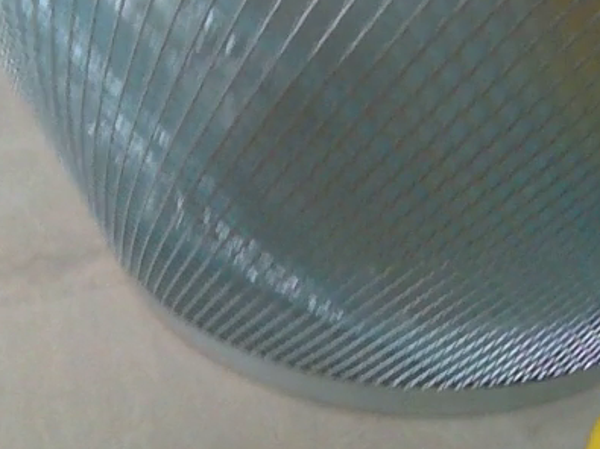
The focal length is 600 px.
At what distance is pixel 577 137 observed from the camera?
88mm

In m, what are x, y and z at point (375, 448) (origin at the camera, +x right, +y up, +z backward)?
(0.018, -0.054, -0.144)

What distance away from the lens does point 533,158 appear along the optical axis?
91 millimetres

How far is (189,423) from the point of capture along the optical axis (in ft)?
0.496

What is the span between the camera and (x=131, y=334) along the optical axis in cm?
17.1

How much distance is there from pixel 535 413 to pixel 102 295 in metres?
0.125

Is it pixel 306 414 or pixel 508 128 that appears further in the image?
pixel 306 414

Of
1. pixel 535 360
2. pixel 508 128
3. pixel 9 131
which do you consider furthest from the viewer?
pixel 9 131

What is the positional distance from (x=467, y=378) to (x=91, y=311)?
0.108 m

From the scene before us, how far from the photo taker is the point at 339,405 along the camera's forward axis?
152mm

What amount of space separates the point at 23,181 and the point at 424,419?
6.49 inches

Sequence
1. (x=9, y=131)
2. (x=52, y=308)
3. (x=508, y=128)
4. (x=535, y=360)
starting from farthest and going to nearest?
1. (x=9, y=131)
2. (x=52, y=308)
3. (x=535, y=360)
4. (x=508, y=128)

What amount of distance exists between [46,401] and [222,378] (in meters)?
0.048

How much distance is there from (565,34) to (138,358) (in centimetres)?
13.3

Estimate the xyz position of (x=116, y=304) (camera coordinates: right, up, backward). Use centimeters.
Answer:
(-5.6, -2.4, -17.8)

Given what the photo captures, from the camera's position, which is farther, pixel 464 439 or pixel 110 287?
pixel 110 287

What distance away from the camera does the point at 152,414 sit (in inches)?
6.04

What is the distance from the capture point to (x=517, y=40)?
0.077 meters

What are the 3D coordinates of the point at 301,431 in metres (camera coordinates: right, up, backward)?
(0.000, -0.052, -0.148)

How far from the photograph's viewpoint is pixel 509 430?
145mm

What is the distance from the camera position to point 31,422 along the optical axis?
0.154 metres

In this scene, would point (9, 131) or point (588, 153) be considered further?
point (9, 131)

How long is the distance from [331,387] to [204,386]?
35mm
